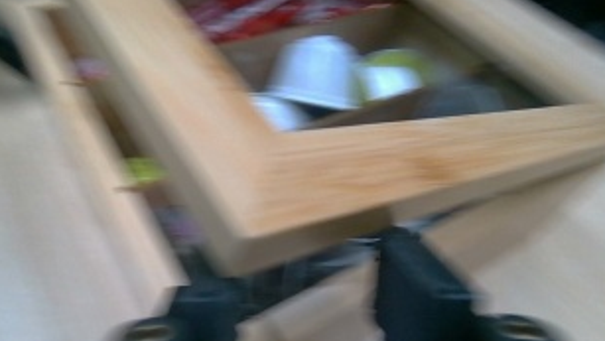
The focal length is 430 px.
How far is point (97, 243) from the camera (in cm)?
22.8
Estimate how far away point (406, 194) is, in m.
0.099
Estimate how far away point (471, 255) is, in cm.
21.6
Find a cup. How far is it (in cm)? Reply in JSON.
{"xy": [314, 81], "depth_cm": 22.0}
